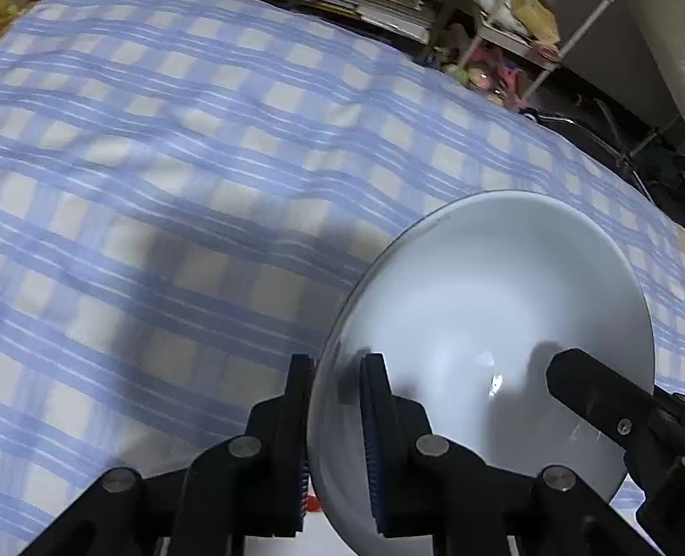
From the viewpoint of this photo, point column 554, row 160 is 38.3 centimetres away.
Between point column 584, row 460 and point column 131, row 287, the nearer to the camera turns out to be point column 584, row 460.
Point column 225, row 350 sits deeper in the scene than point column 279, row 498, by 16.4 centimetres.
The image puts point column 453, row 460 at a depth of 7.4 centimetres.
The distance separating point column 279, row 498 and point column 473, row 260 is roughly 9.0 centimetres.
